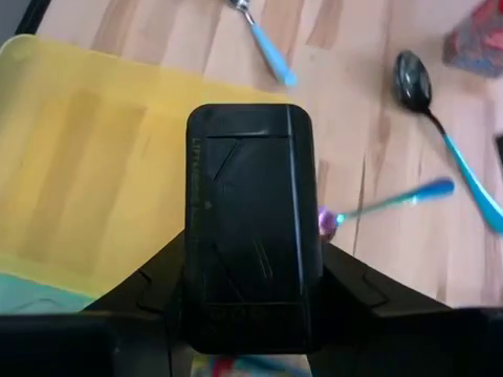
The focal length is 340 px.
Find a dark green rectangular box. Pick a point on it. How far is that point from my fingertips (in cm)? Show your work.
Where the fingertips would meet: at (249, 245), depth ≈ 10.9 cm
Dark green rectangular box: at (248, 226), depth ≈ 7.6 cm
Ahead = object depth - fingertip depth = 7.6 - 10.9 = -3.3 cm
Right of the fingertips ≈ -0.3 cm
Down from the fingertips ≈ -1.0 cm
Distance = √(ahead² + right² + down²) = √((-3.3)² + (-0.3)² + (-1.0)²) = 3.5 cm
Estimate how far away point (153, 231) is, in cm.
31.1
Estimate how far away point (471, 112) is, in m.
0.353
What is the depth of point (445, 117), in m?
0.350
